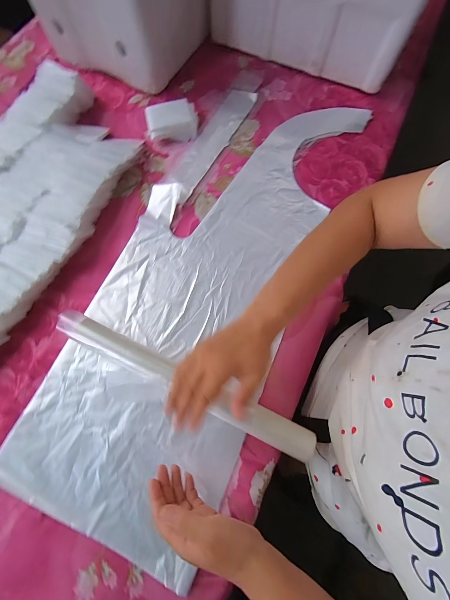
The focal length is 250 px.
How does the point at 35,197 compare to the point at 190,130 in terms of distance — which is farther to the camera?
the point at 190,130

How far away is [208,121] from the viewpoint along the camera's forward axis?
21.02 inches

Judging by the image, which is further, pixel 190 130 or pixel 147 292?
pixel 190 130

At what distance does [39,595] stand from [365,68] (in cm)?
98.9

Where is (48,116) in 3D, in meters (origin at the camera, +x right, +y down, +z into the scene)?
(-0.332, -0.340, 0.462)

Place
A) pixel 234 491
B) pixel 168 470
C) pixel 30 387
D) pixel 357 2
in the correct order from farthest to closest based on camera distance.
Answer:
pixel 357 2 > pixel 30 387 > pixel 234 491 > pixel 168 470

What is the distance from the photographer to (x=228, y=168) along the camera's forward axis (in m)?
0.496

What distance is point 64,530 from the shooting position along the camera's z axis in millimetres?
288

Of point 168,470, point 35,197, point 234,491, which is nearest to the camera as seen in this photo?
point 168,470

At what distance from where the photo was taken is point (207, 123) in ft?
1.759

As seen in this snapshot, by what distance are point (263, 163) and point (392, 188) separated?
26.9 centimetres

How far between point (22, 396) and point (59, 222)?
0.277 metres

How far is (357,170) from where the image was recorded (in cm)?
50.2

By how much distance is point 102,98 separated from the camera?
54.9 cm

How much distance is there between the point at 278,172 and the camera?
49.2cm

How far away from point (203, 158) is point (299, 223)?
0.223m

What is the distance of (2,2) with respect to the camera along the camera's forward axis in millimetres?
903

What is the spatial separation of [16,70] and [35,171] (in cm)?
36.1

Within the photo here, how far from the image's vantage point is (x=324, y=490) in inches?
13.51

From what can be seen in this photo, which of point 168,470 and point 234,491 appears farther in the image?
point 234,491

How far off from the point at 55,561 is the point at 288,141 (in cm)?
75.8

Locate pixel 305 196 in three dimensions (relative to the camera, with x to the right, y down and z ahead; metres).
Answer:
(0.142, -0.186, 0.474)

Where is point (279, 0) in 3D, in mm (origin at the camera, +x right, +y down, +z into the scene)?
(95, -537, 488)
